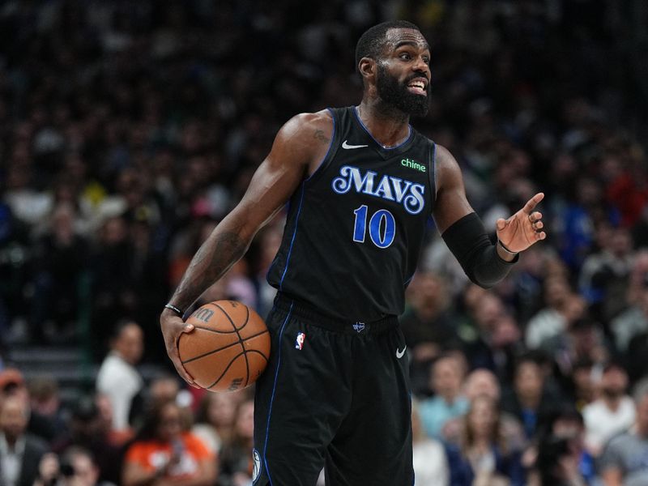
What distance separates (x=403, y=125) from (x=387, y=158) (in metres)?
0.26

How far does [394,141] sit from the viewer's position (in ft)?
29.6

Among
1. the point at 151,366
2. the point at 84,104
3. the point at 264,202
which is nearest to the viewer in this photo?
the point at 264,202

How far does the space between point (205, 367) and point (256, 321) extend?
367mm

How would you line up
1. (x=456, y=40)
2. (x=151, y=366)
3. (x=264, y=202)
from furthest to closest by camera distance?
(x=456, y=40) → (x=151, y=366) → (x=264, y=202)

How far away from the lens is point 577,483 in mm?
15656

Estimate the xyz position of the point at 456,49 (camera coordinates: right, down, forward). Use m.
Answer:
(1.86, -2.72, 29.55)

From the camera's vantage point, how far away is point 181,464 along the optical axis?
15.8 meters

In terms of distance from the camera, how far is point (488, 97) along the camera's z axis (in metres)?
28.7

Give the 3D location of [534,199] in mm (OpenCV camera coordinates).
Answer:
(848, -175, 8462)

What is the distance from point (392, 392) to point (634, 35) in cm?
2316

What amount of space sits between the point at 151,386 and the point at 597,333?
495 cm

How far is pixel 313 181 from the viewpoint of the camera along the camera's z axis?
870 cm

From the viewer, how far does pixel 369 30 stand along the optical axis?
9124 millimetres

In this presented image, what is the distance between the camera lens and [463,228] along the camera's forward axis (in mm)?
9189

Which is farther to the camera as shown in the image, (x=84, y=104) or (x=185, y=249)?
(x=84, y=104)

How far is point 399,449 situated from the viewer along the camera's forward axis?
880cm

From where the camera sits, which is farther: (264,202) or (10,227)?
(10,227)

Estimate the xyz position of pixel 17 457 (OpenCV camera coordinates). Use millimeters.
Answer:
(-2254, 1575, 15428)

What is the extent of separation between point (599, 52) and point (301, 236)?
23.1m

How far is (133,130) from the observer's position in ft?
81.0

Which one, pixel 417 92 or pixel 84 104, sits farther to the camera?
pixel 84 104

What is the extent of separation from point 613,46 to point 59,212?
1285cm
